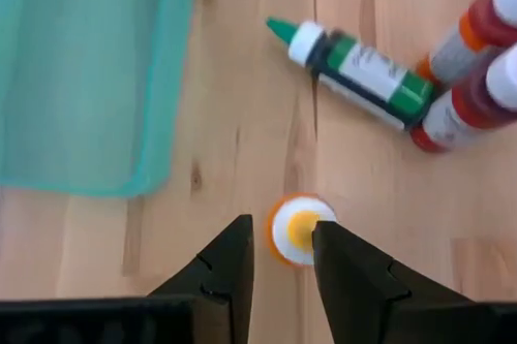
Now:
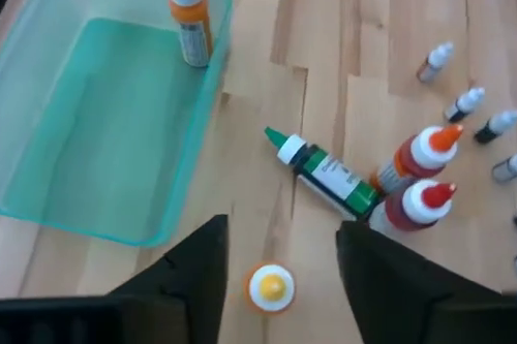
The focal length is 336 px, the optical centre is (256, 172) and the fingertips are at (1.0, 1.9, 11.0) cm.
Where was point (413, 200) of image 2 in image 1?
[509, 75]
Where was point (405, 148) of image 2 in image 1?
[483, 2]
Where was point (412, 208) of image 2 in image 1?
[505, 88]
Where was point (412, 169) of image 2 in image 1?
[494, 35]
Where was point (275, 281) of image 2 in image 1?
[303, 222]
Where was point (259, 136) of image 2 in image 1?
[260, 33]
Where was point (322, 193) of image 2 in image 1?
[354, 97]
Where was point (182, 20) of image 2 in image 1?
out of view
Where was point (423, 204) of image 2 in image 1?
out of view
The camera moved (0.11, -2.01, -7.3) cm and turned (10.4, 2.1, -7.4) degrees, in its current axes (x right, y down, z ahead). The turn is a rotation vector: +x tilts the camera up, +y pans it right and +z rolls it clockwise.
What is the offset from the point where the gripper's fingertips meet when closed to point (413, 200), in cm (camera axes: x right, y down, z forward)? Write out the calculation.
In image 1: (509, 75)
Lens distortion: small
Corrected for the turn = (509, 75) rotated by (-10.4, -2.1, 7.4) degrees = (490, 170)
Disparity in x = 490 − 413 = 77 px
Pixels from centre = 490 − 256 = 234 px
Depth = (focal length × move right − pixels from centre × move ahead) ÷ disparity = (336 × 0.11 − 234 × (-7.3)) ÷ 77 = (36.96 − (-1708.2)) ÷ 77 = 1745.16 ÷ 77 = 22.7 cm
Right of the camera = (x − centre x) × depth ÷ focal length = (413 − 256) × 22.7 ÷ 336 = 10.6 cm
Down from the camera = (y − centre y) × depth ÷ focal length = (200 − 172) × 22.7 ÷ 336 = 1.9 cm
Offset = (right, down, depth) − fingertips = (10.6, 1.9, 22.7) − (1.0, 1.9, 11.0) = (9.6, 0.0, 11.7) cm
Between the fingers? no
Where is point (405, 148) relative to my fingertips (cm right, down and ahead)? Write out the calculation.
In image 1: (483, 2)
Lens distortion: small
Corrected for the turn = (483, 2) rotated by (-10.4, -2.1, 7.4) degrees = (467, 102)
Disparity in x = 467 − 405 = 62 px
Pixels from centre = 467 − 256 = 211 px
Depth = (focal length × move right − pixels from centre × move ahead) ÷ disparity = (336 × 0.11 − 211 × (-7.3)) ÷ 62 = (36.96 − (-1540.3)) ÷ 62 = 1577.26 ÷ 62 = 25.4 cm
Right of the camera = (x − centre x) × depth ÷ focal length = (405 − 256) × 25.4 ÷ 336 = 11.3 cm
Down from the camera = (y − centre y) × depth ÷ focal length = (148 − 172) × 25.4 ÷ 336 = -1.8 cm
Offset = (right, down, depth) − fingertips = (11.3, -1.8, 25.4) − (1.0, 1.9, 11.0) = (10.3, -3.7, 14.4) cm
Between the fingers? no
